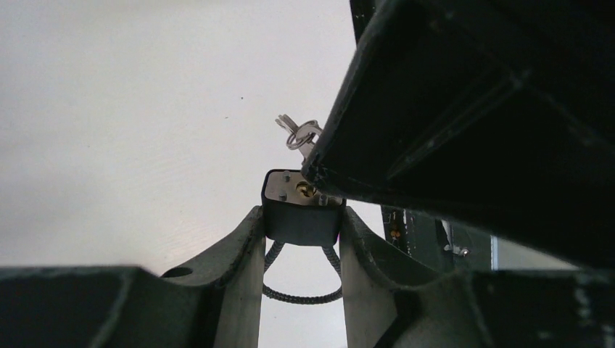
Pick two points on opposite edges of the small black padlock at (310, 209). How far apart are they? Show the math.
True size ≈ 3.2 cm
Endpoints: (262, 200), (342, 216)
Size in the image = √((342 - 262)² + (216 - 200)²) = 82 px
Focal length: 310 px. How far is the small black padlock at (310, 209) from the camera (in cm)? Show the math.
Depth = focal length × true size / size in the image = 310 × 3.2 / 82 = 12.1 cm
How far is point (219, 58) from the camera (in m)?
0.267
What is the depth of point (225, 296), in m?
0.065
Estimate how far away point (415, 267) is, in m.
0.078
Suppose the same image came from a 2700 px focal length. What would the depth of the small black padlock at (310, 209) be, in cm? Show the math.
Depth = focal length × true size / size in the image = 2700 × 3.2 / 82 = 105.4 cm
